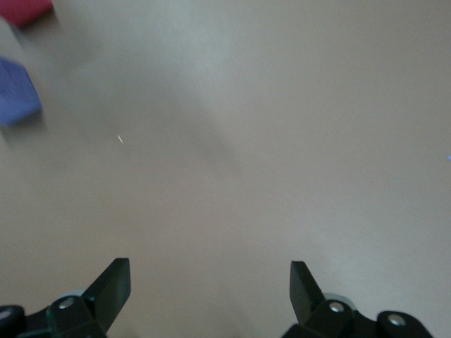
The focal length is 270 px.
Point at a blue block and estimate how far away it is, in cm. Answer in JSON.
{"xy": [19, 98], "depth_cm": 32.3}
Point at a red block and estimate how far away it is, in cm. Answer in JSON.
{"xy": [19, 13], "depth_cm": 33.7}
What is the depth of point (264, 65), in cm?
32.9
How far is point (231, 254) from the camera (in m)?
0.342
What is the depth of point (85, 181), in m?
0.353
